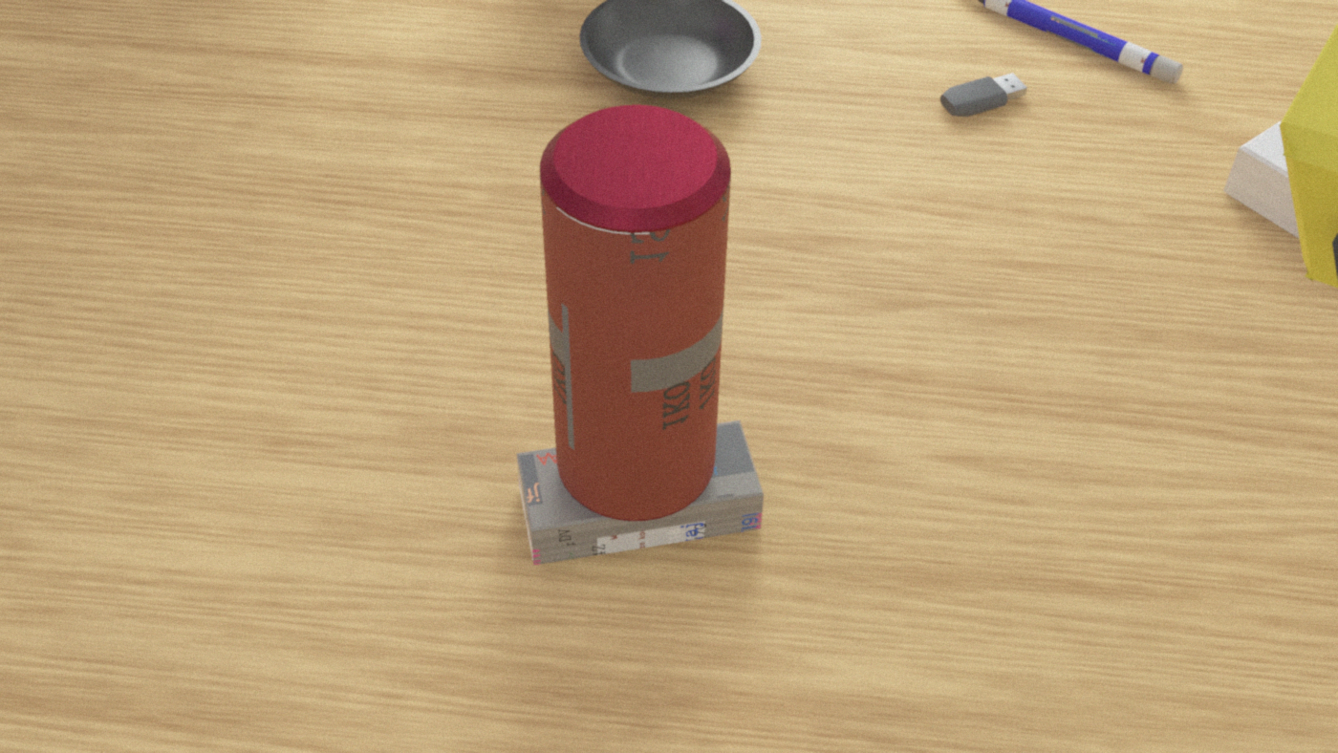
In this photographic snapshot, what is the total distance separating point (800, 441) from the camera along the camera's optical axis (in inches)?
22.11

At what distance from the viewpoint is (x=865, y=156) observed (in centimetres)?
67.2

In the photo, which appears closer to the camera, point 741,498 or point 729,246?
point 741,498

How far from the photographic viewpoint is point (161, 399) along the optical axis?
0.57m

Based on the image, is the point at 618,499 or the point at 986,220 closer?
the point at 618,499

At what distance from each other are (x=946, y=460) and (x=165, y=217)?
0.33m

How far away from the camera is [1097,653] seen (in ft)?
1.65

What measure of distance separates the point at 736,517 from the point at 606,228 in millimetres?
147

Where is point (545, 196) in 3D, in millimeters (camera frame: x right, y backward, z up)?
(-34, -426, 49)

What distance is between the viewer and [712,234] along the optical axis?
42.9cm

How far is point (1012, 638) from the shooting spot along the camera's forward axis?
1.658 ft

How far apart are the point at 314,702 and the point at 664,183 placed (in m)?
0.20

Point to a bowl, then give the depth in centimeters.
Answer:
(670, 45), 71.9 centimeters

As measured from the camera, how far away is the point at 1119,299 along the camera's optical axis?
614 millimetres

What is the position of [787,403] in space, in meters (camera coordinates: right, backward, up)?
(0.044, -0.574, -0.010)

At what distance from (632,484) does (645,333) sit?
68 mm

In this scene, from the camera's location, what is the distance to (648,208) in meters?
0.41

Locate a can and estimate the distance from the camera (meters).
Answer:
(636, 306), 0.433 meters

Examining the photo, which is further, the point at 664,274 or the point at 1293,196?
the point at 664,274
